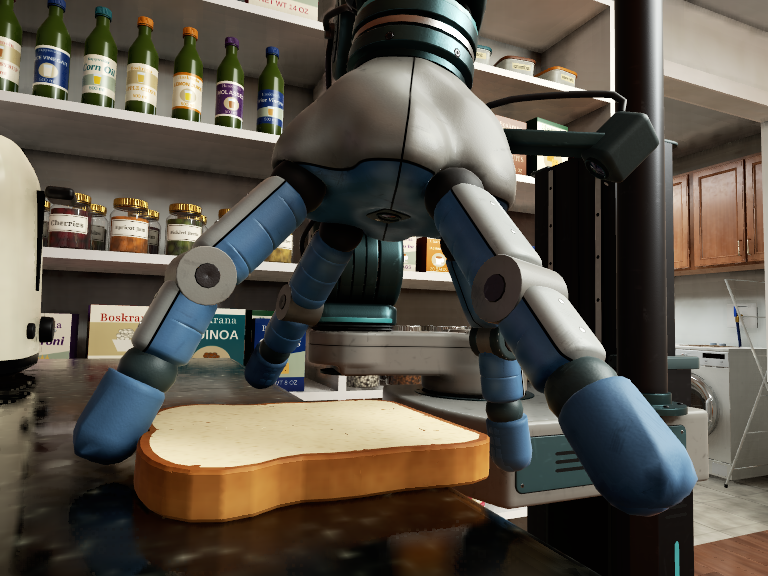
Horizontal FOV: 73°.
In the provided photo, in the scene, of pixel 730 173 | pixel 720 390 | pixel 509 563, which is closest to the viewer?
pixel 509 563

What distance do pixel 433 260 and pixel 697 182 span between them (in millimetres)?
3437

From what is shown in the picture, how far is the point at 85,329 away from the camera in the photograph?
1.327 m

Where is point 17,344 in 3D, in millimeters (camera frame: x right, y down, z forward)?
(-282, 43, 399)

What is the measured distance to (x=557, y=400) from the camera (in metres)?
0.130

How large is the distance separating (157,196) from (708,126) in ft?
12.681

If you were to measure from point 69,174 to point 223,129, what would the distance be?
48.1cm

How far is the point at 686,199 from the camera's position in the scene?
397.3 cm

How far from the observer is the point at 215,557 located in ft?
0.368

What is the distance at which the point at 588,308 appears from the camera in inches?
29.24

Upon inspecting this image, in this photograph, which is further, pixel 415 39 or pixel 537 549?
pixel 415 39

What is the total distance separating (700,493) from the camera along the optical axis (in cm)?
306.7

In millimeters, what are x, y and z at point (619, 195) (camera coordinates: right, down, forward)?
(274, -107, 601)

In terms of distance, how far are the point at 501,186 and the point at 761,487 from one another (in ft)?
13.104

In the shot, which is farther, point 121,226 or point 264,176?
point 264,176

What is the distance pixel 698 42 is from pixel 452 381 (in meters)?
2.480

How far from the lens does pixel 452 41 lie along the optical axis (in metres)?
0.221

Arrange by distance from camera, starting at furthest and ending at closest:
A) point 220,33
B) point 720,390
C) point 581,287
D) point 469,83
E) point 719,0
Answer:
point 720,390, point 719,0, point 220,33, point 581,287, point 469,83

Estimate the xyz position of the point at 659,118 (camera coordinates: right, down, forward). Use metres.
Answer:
(0.313, -0.192, 0.588)

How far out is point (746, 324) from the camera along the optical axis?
12.593 ft

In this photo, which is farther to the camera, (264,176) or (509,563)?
(264,176)

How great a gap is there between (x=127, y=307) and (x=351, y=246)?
980 millimetres

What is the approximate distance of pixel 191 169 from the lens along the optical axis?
1443 millimetres
